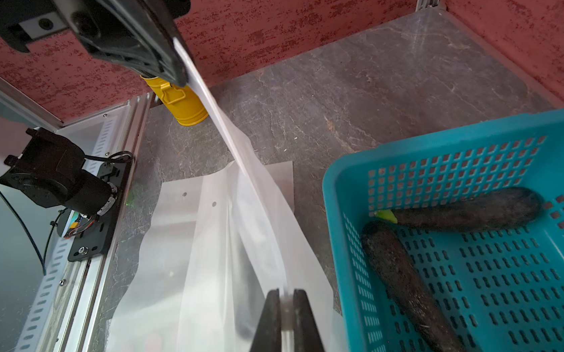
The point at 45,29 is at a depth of 5.0 in.
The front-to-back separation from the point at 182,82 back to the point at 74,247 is 11.5 in.
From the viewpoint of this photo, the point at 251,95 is 19.7 in away.
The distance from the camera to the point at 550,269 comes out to 8.8 in.
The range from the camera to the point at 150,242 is 14.6 in.
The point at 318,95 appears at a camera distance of 17.6 in.
